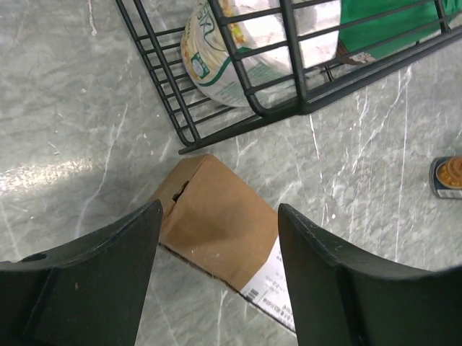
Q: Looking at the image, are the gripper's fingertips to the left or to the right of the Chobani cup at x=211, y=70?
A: right
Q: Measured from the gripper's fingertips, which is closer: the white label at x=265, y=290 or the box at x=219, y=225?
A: box
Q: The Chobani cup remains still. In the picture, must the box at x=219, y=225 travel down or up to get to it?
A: up
